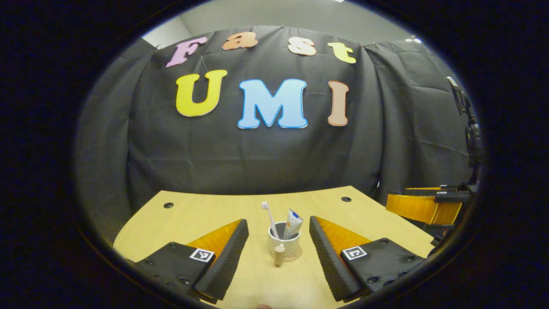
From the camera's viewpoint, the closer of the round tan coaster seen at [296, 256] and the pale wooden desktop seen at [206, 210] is the round tan coaster.
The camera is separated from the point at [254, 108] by 651 mm.
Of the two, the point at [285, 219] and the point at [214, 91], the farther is the point at [214, 91].
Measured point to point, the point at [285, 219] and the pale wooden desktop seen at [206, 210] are 334 mm apart.
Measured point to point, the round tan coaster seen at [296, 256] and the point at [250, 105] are 731 mm apart.
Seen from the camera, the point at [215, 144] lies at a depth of 667 mm.
